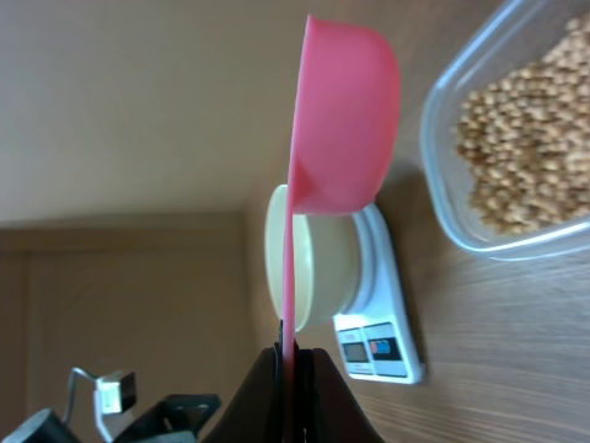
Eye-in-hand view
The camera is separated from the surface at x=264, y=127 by 0.81 m.
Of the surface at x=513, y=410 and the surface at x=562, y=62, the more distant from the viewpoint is the surface at x=513, y=410.
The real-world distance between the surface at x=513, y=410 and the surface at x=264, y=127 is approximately 0.66 m.
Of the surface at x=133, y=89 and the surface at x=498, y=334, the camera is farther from the surface at x=133, y=89.
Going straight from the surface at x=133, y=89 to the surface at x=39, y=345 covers 0.80 m.
